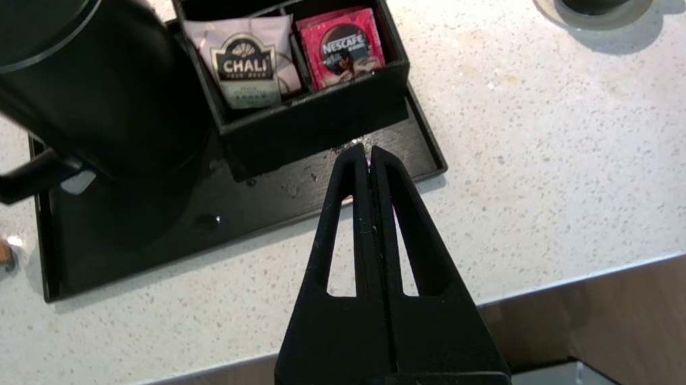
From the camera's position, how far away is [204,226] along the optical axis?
37.8cm

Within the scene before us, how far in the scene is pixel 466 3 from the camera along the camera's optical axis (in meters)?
0.433

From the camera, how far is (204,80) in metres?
0.341

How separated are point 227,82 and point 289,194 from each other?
0.352ft

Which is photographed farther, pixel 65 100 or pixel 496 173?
pixel 496 173

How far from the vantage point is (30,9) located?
225 mm

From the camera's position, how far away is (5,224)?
1.294 ft

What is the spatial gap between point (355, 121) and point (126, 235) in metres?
0.226

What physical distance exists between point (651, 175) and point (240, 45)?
0.366 m

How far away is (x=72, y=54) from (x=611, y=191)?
1.362ft

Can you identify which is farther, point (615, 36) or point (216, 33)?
point (615, 36)

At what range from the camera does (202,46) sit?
1.120 feet

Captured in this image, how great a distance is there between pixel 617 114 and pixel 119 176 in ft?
1.476

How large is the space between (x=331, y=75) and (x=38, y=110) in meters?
0.216

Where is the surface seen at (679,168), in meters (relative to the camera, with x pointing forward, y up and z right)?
(0.387, 0.021, 0.294)

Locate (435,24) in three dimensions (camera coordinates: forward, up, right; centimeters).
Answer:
(42.9, 16.5, 9.0)

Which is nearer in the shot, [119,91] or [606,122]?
[119,91]

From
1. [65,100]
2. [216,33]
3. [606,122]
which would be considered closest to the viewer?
[65,100]

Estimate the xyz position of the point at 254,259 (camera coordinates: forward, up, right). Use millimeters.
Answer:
(371, -57, -75)

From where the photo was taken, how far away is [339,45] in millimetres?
371

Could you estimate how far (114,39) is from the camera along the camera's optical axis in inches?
9.98

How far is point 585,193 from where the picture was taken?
381 mm

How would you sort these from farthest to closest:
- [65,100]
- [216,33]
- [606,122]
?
[606,122]
[216,33]
[65,100]
